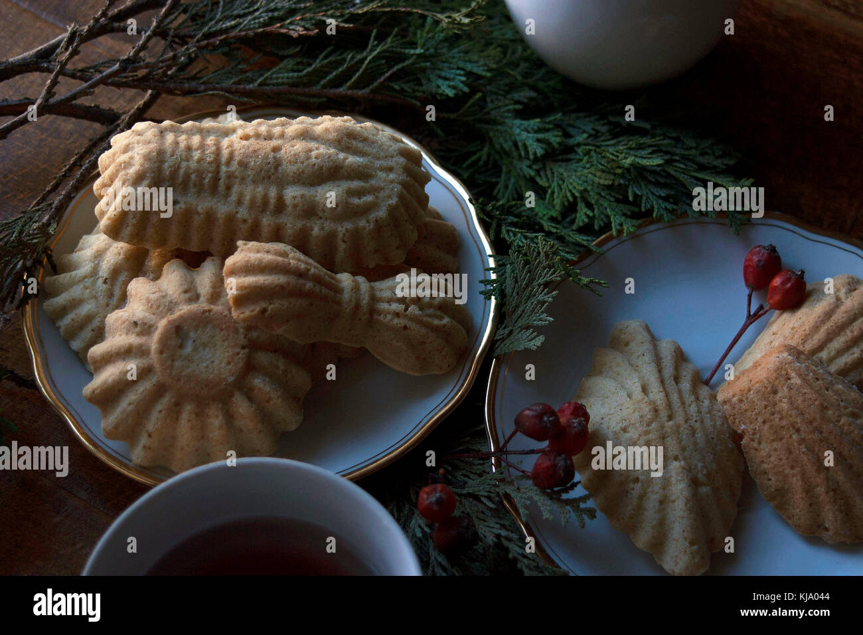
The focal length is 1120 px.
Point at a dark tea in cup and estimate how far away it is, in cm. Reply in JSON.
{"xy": [262, 551], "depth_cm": 32.6}
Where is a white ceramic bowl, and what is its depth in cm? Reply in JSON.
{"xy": [244, 502], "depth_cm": 31.8}
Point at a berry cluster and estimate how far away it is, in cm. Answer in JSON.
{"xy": [541, 475], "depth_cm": 37.8}
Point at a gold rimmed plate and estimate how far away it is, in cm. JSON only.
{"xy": [330, 407], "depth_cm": 41.0}
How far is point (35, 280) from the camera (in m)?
0.410
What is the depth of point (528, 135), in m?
0.470
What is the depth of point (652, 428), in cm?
39.3
